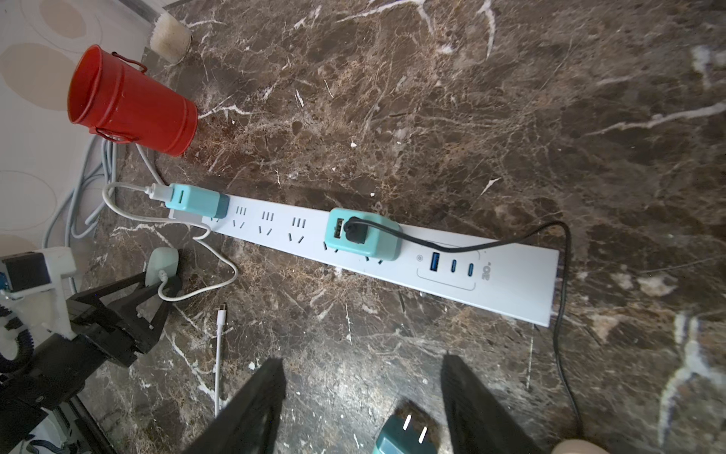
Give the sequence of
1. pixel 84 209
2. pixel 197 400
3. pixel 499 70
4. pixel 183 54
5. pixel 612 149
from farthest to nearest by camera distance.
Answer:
pixel 84 209, pixel 183 54, pixel 197 400, pixel 499 70, pixel 612 149

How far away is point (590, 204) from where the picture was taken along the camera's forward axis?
0.172m

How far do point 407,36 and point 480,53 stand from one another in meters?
0.076

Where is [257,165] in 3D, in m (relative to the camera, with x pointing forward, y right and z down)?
(0.326, -0.134, -0.072)

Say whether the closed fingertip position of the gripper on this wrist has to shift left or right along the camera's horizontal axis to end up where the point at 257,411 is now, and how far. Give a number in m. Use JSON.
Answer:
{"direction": "left", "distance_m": 0.031}

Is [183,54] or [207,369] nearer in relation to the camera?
[207,369]

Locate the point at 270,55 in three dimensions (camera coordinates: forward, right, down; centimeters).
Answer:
(34.6, -12.4, -21.6)

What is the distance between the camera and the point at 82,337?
0.275m

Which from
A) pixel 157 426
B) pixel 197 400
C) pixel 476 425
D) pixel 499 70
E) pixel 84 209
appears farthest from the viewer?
pixel 84 209

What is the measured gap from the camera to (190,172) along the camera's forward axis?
392 mm

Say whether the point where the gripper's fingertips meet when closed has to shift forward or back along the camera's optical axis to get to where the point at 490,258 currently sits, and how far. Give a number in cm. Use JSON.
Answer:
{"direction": "forward", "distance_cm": 7.1}

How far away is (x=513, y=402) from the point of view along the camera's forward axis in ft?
0.576

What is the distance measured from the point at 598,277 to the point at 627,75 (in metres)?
0.131

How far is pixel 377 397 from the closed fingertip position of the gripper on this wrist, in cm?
15.0

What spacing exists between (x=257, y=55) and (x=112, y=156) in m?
0.454

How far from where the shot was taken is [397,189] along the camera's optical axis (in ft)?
0.774

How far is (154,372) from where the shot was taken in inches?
14.29

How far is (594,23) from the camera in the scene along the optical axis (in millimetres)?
186

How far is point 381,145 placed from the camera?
250 mm

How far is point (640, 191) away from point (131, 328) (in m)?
0.479

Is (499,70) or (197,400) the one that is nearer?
(499,70)

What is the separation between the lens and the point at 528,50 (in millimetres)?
203

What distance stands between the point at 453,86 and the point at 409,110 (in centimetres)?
4.1

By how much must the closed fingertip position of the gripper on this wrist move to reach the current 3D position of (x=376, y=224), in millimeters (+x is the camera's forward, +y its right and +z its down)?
(58, 8, -51)

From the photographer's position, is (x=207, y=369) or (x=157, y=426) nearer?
(x=207, y=369)

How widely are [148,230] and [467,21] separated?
52.4 centimetres

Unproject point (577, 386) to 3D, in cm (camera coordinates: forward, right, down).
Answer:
(16.2, 13.8, 9.6)
